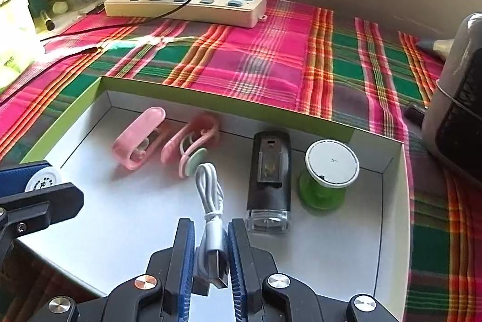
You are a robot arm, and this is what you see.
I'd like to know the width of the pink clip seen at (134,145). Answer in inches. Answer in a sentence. The physical width of the pink clip seen at (134,145) comes out to 1.0 inches.
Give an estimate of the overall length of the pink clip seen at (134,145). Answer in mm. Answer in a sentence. At its longest, the pink clip seen at (134,145) measures roughly 45 millimetres.
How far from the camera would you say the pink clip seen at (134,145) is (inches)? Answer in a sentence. In camera coordinates, the pink clip seen at (134,145) has a depth of 7.2 inches.
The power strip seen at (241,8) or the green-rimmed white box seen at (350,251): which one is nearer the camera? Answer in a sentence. For the power strip seen at (241,8) versus the green-rimmed white box seen at (350,251), closer to the camera is the green-rimmed white box.
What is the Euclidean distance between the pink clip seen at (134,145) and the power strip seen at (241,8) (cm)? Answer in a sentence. The power strip seen at (241,8) lies at a distance from the pink clip seen at (134,145) of about 24.5 centimetres.
